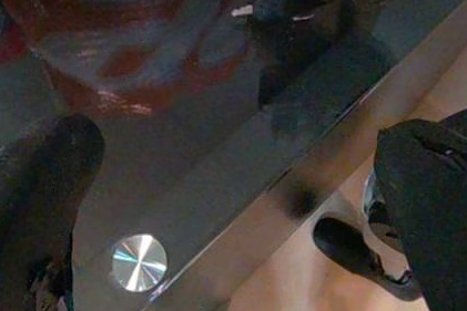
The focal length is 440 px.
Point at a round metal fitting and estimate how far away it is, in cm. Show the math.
Location: (139, 261)
Opposite edges: (139, 235), (139, 292)
Span in the image = 292 - 235 = 57 px
Actual span ≈ 2.7 cm
Depth = focal length · actual span / span in the image = 440 · 2.7 / 57 = 20.8 cm
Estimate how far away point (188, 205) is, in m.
0.228
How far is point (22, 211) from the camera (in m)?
0.067
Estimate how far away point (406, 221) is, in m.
0.088
